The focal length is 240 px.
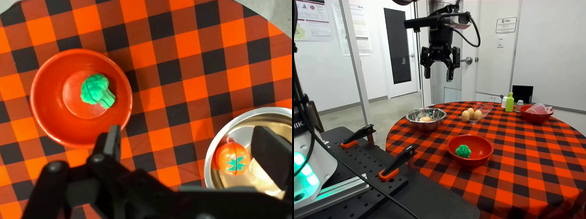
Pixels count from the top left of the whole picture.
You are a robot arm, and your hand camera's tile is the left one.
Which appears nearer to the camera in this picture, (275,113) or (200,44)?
(275,113)

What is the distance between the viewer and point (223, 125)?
1.505ft

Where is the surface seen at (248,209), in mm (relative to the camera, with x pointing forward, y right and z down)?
(89, 38, 37)

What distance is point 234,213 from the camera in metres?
0.087

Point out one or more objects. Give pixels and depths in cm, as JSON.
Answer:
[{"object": "red bowl", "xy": [44, 113], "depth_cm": 41.0}, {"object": "green broccoli", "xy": [97, 90], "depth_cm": 39.5}]

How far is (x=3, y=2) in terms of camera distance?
1.176m

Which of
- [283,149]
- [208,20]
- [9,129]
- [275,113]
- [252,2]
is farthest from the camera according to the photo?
[252,2]

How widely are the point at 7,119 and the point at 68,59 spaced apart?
18.1cm

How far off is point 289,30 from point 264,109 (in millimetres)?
1036

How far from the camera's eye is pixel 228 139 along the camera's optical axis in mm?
454

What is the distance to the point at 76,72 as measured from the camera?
429mm

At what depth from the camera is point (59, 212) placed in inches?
3.31

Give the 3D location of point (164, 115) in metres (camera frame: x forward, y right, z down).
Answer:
(0.450, 0.036, 0.011)

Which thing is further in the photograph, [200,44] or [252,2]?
[252,2]

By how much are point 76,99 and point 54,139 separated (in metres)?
0.081

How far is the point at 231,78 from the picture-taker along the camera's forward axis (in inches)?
17.31

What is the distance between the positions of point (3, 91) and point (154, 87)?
282 millimetres

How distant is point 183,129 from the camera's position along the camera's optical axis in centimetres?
45.7
